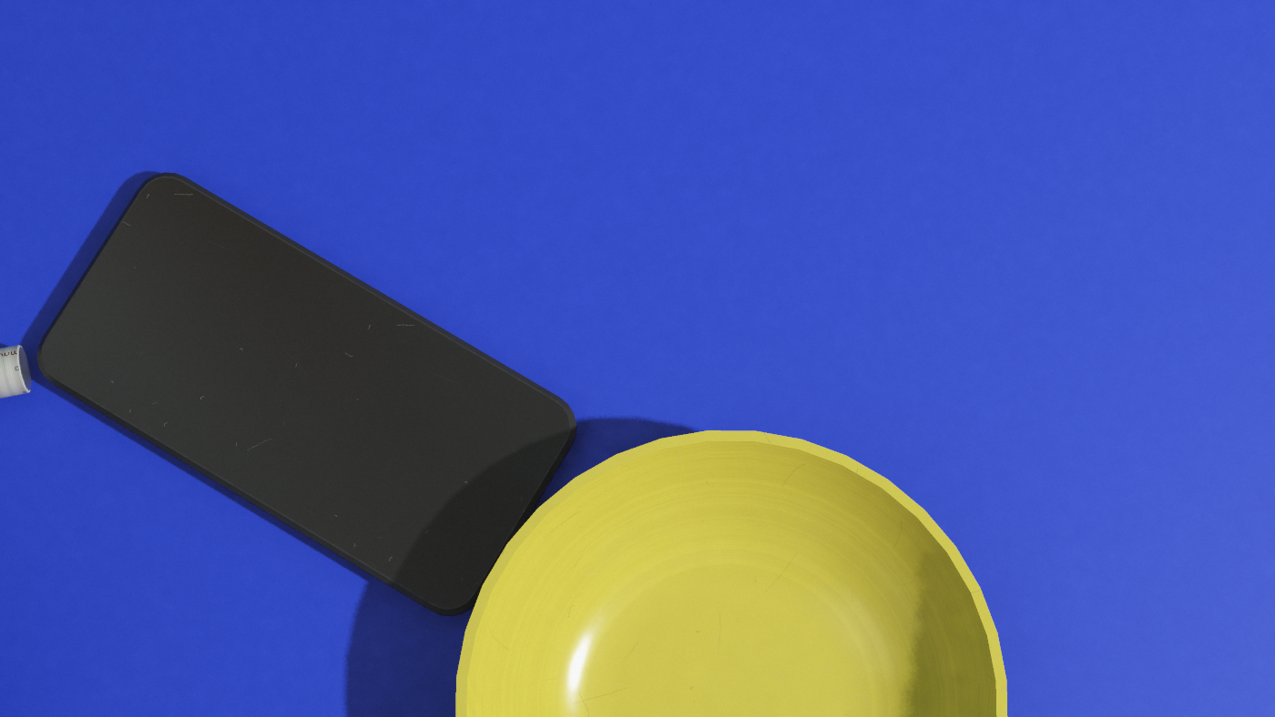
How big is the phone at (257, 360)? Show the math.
Real size ≈ 14.9 cm
Endpoints: (91, 261), (525, 522)
Size in pixels = sqrt((525 - 91)^2 + (522 - 261)^2) = 506 px
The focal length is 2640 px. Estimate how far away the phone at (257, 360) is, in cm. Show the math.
Depth = focal length * real size / size in pixels = 2640 * 14.9 / 506 = 77.7 cm
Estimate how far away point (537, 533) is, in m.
0.736
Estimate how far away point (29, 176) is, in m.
0.787
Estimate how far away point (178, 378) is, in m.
0.768
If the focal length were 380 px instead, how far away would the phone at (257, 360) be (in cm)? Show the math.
Depth = focal length * real size / size in pixels = 380 * 14.9 / 506 = 11.2 cm
